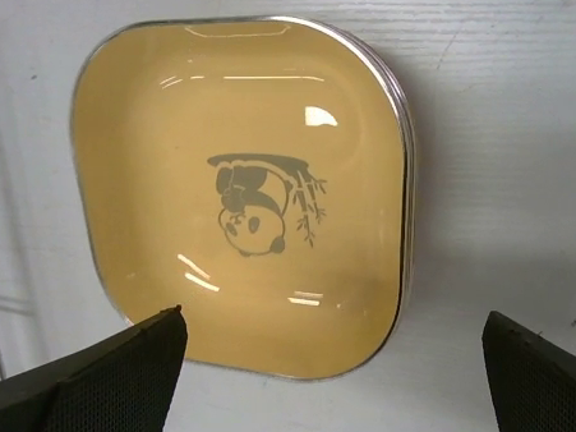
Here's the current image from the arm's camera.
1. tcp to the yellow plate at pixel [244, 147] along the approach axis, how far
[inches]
4.4 inches
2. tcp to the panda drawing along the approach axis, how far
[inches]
4.1 inches
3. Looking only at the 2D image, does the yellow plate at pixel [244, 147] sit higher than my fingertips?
yes
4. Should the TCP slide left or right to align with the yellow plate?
left
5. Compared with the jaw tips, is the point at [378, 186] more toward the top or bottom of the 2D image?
top
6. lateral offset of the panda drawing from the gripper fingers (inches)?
left by 1.6 inches
